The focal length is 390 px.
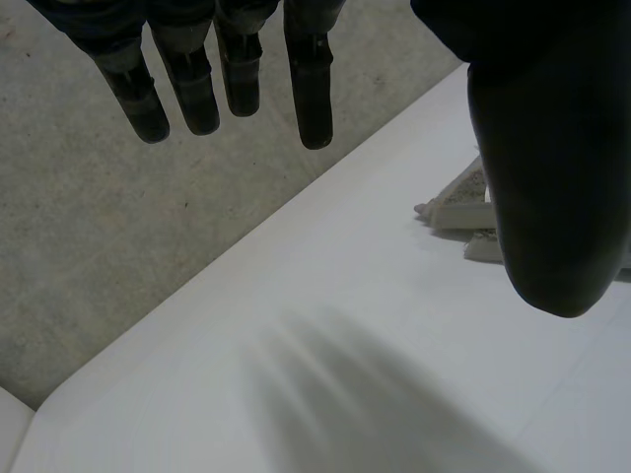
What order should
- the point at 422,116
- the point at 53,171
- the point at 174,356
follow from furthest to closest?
the point at 422,116, the point at 53,171, the point at 174,356

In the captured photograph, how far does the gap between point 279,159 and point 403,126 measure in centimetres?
22.4

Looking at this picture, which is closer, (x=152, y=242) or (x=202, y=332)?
(x=202, y=332)

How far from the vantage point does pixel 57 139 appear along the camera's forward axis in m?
0.53

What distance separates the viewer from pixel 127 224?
585 millimetres

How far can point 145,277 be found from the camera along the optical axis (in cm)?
60.8

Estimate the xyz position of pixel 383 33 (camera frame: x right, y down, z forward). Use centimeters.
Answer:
(12.4, -38.3, 71.5)

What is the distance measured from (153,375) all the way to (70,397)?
179 mm

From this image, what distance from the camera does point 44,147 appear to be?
52.7cm

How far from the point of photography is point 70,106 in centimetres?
53.2

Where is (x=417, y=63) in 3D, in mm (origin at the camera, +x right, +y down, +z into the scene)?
(199, -347, 757)

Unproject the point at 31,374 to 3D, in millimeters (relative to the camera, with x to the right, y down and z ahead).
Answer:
(-420, 199, 565)

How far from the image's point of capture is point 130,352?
52.9 centimetres

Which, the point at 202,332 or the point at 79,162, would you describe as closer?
the point at 202,332

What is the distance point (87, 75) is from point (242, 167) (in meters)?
0.25

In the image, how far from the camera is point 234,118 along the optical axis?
2.053 feet

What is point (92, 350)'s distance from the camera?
1.939 ft

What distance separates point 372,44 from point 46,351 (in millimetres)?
741

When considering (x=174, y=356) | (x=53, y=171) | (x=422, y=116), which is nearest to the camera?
(x=174, y=356)

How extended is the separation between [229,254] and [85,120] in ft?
0.92

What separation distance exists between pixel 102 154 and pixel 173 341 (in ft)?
0.96

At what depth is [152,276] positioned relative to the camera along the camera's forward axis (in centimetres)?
61.2

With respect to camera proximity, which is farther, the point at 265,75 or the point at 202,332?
the point at 265,75
